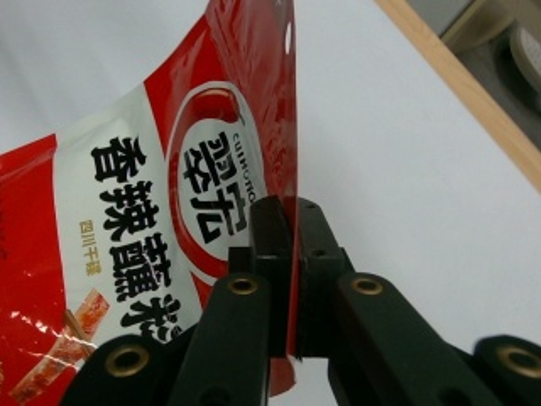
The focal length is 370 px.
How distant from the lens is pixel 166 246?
0.539 ft

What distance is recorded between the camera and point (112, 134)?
0.598 feet

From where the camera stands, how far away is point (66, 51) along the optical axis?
0.251 meters

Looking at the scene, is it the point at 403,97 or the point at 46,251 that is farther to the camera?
the point at 403,97

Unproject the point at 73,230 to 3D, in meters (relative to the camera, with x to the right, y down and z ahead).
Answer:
(-0.092, 0.013, 0.166)

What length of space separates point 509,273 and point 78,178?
0.320m

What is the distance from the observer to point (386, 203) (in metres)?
0.290

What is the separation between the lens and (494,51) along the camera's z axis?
170.2cm

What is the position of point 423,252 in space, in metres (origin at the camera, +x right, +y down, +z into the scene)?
(0.114, 0.037, 0.282)

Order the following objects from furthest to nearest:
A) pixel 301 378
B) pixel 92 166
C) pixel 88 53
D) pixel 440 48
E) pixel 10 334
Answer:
pixel 440 48
pixel 88 53
pixel 301 378
pixel 92 166
pixel 10 334

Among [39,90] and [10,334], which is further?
[39,90]

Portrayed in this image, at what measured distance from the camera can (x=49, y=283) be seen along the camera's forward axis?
0.159 meters

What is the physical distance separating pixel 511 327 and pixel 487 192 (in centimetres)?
11.7

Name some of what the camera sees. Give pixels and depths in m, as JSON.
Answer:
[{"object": "bag", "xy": [146, 246], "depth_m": 0.164}]

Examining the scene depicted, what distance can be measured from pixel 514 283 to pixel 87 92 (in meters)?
0.352

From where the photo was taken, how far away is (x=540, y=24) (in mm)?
1160

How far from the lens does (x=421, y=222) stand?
29.5cm

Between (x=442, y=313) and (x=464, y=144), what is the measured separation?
6.78 inches
